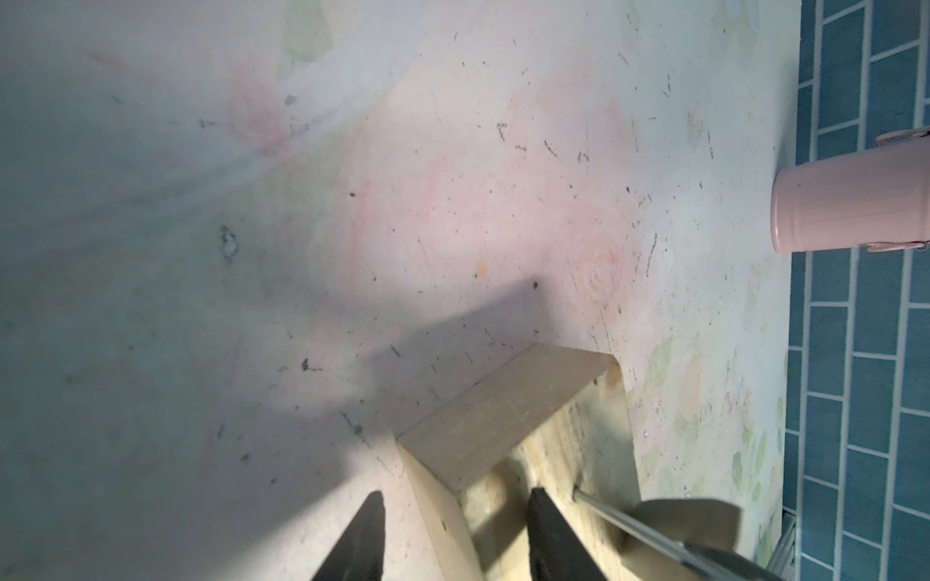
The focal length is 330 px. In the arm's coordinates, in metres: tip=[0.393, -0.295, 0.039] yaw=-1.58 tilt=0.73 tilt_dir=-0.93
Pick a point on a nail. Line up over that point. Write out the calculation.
Nail: pixel (601, 509)
Spot straight below the gripper: (454, 495)
Offset right in the picture ~ 0.041 m
Offset up in the picture ~ -0.009 m
Picture right, in the arm's axes = (cos(yaw), sin(yaw)) = (cos(-1.58), sin(-1.58)) = (-0.009, -1.000)
Picture up, in the arm's axes = (-sin(yaw), cos(yaw)) = (1.000, -0.009)
Move = offset right * picture right + offset up * picture up = 0.041 * (-0.009, -1.000) + (-0.009) * (1.000, -0.009) = (-0.009, -0.041) m
New position = tip + move = (0.393, -0.295) + (-0.009, -0.041) = (0.384, -0.336) m
Distance to move = sqrt((-0.009)**2 + (-0.041)**2) = 0.042 m
Lined up before moving (within 0.02 m)? 0.042 >= 0.02, so no
